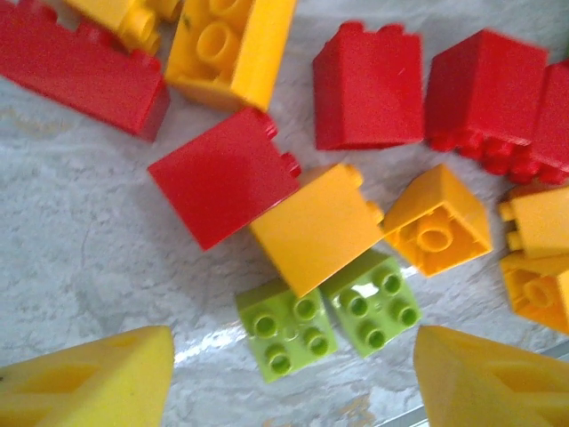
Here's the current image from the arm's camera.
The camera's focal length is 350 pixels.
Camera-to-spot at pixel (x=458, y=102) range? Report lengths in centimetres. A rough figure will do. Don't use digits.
Fourteen centimetres.
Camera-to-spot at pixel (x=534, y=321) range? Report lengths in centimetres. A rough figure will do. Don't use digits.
Eighteen centimetres.
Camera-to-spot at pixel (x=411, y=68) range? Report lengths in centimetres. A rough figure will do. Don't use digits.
Twelve centimetres.
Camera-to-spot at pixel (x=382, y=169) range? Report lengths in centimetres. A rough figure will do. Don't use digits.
Sixteen centimetres.
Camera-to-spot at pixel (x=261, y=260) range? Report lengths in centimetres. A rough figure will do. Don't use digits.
Fifteen centimetres.
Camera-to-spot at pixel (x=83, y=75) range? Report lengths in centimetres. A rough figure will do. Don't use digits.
Ten centimetres.
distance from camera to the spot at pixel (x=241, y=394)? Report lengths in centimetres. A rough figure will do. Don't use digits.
Fifteen centimetres.
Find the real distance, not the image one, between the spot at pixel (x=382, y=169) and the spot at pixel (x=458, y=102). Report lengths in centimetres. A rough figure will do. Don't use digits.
Four centimetres.
